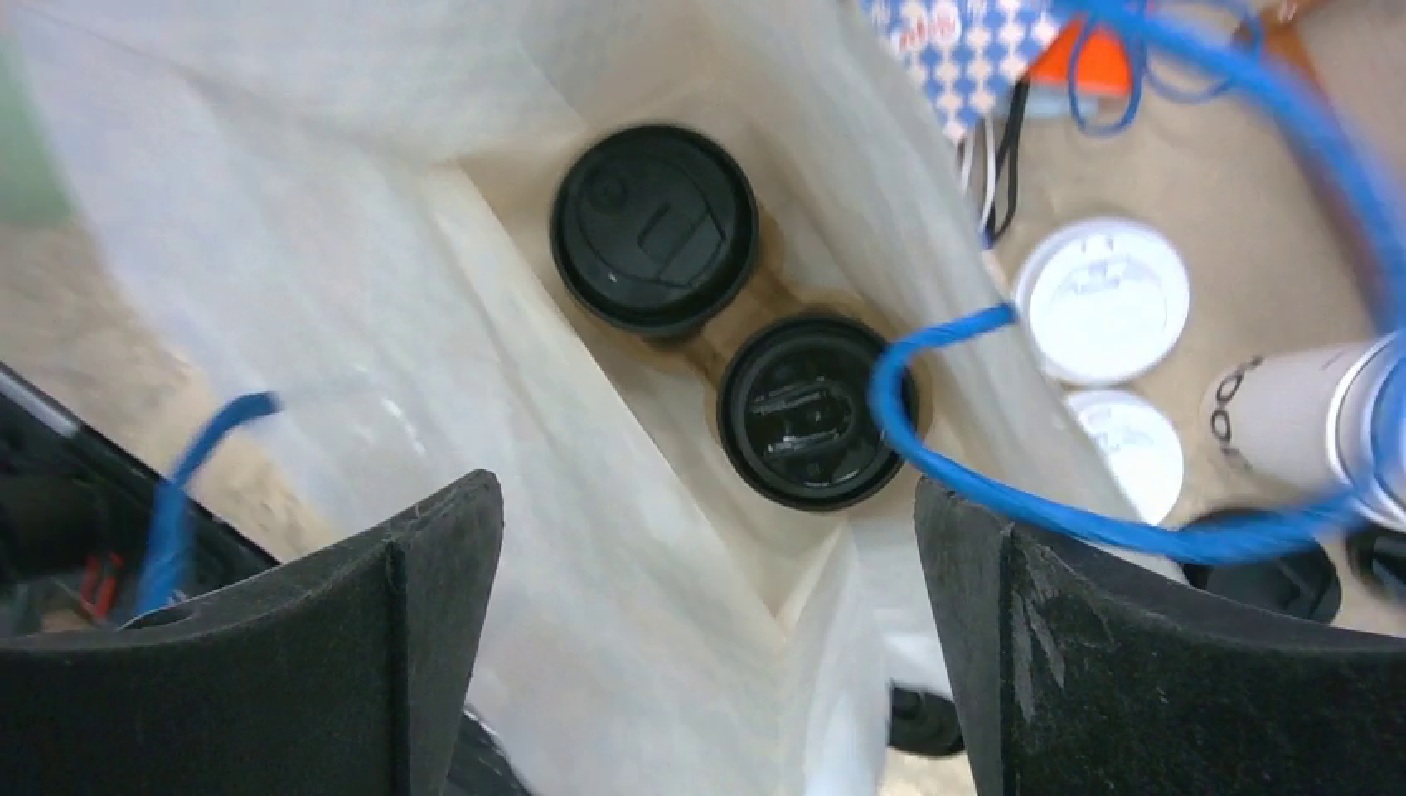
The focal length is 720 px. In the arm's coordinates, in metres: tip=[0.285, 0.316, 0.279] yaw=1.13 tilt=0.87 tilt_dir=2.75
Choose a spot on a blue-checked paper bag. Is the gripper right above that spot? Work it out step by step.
Blue-checked paper bag: at (969, 42)
Going straight down, the gripper lands at: (734, 434)
Offset right in the picture ≈ 0.120 m
Offset up in the picture ≈ 0.200 m
Picture right, in the arm's axes = (cos(yaw), sin(yaw)) = (cos(1.13), sin(1.13)) = (0.427, 0.904)
Picture up, in the arm's axes = (-sin(yaw), cos(yaw)) = (-0.904, 0.427)
Move = offset right × picture right + offset up × picture up = 0.120 × (0.427, 0.904) + 0.200 × (-0.904, 0.427) = (-0.130, 0.194) m
New position = tip + move = (0.285, 0.316) + (-0.130, 0.194) = (0.155, 0.510) m
Length of the move = √((-0.130)² + 0.194²) = 0.234 m
Lined up (within 0.02 m)? 0.234 ≥ 0.02, so no
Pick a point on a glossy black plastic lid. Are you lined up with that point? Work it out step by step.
Glossy black plastic lid: at (1285, 584)
Going straight down, the gripper lands at: (734, 434)
Offset right in the picture ≈ 0.297 m
Offset up in the picture ≈ -0.086 m
Picture right, in the arm's axes = (cos(yaw), sin(yaw)) = (cos(1.13), sin(1.13)) = (0.427, 0.904)
Picture up, in the arm's axes = (-sin(yaw), cos(yaw)) = (-0.904, 0.427)
Move = offset right × picture right + offset up × picture up = 0.297 × (0.427, 0.904) + (-0.086) × (-0.904, 0.427) = (0.205, 0.232) m
New position = tip + move = (0.285, 0.316) + (0.205, 0.232) = (0.490, 0.548) m
Length of the move = √(0.205² + 0.232²) = 0.310 m
Lined up (within 0.02 m)? 0.310 ≥ 0.02, so no
